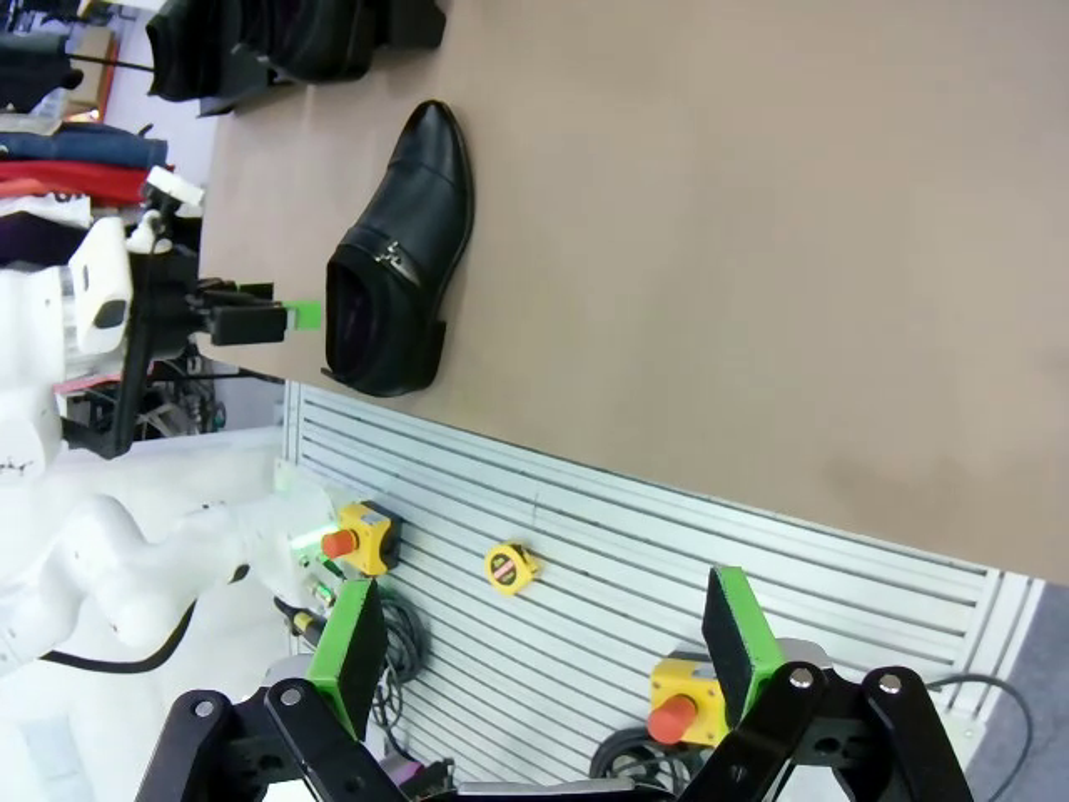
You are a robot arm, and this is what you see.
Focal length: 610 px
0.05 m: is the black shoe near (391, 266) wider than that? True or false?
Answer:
true
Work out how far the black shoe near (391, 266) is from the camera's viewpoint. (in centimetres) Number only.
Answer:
48.4
